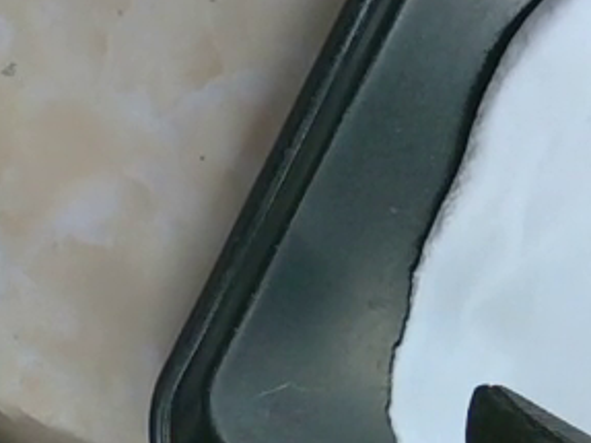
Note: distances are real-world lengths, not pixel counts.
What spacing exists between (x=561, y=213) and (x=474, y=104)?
0.038 metres

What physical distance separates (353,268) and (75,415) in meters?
0.089

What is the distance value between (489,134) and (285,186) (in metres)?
0.055

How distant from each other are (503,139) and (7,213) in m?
0.134

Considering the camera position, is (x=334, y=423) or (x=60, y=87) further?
(x=334, y=423)

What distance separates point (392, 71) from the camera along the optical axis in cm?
24.4

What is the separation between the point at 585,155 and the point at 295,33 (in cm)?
8.3

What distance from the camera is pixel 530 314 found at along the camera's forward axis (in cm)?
25.6

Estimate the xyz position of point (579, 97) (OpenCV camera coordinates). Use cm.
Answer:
(7.3, -3.1, 24.2)

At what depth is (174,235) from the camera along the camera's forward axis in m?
0.243

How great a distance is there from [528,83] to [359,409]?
0.099m

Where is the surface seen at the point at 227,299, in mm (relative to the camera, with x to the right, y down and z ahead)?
(-18, 21, 233)

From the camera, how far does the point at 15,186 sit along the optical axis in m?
0.237

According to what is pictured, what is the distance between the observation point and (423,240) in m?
0.251

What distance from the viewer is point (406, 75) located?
0.802 feet

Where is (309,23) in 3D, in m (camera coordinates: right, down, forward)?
(0.003, -0.051, 0.240)

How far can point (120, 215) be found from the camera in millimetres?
241

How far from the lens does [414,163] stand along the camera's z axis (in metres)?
0.248

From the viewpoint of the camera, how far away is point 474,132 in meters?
0.244
